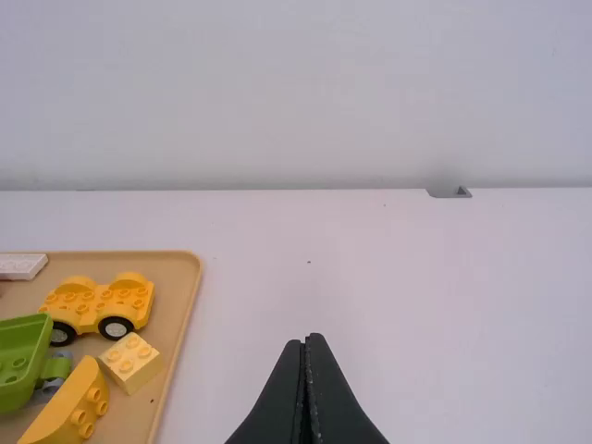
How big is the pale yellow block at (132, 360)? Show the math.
True span ≈ 4.0 cm
Endpoints: (117, 342), (148, 380)
Span in the image = √((148 - 117)² + (380 - 342)²) = 49 px
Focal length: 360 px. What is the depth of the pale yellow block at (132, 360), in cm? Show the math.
Depth = focal length · true span / span in the image = 360 · 4.0 / 49 = 29.4 cm
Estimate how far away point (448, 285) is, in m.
0.388
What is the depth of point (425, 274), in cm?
40.2
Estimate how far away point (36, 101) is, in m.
0.504
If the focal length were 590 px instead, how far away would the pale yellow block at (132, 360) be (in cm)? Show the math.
Depth = focal length · true span / span in the image = 590 · 4.0 / 49 = 48.2 cm
